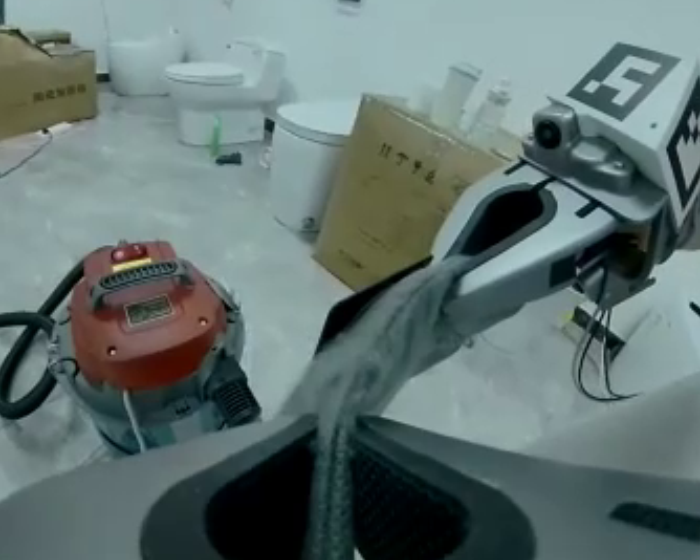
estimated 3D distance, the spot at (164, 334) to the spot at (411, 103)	94 centimeters
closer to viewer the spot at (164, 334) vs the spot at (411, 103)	The spot at (164, 334)
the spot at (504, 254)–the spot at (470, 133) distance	85 centimeters
